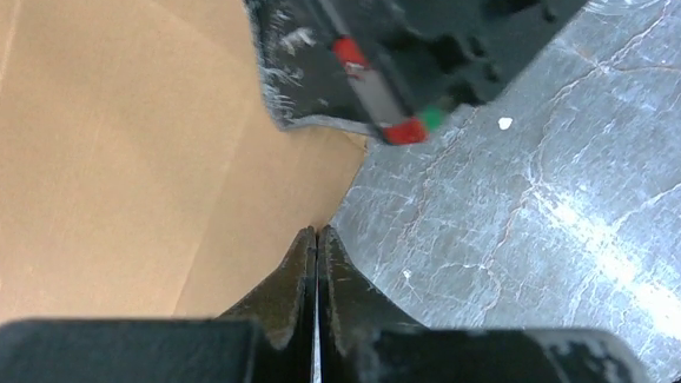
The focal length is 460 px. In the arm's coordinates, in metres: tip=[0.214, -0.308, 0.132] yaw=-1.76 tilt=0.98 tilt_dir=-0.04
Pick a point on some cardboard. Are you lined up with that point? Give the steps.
Cardboard: at (121, 179)
Where the gripper would land if lowered straight down: (366, 234)
Gap right in the image ~ -0.131 m
Gap up in the image ~ 0.032 m
Image right, in the arm's axes = (cos(yaw), sin(yaw)) = (cos(-1.76), sin(-1.76)) = (-0.188, -0.982)
Image up, in the arm's axes = (-sin(yaw), cos(yaw)) = (0.982, -0.188)
Move = gap right * image right + gap up * image up = -0.131 * (-0.188, -0.982) + 0.032 * (0.982, -0.188) = (0.056, 0.123) m
Target = tip + move = (0.214, -0.308) + (0.056, 0.123) = (0.270, -0.185) m
Length of the move = sqrt(0.056**2 + 0.123**2) = 0.135 m
Lined up (within 0.02 m)? 0.135 >= 0.02, so no
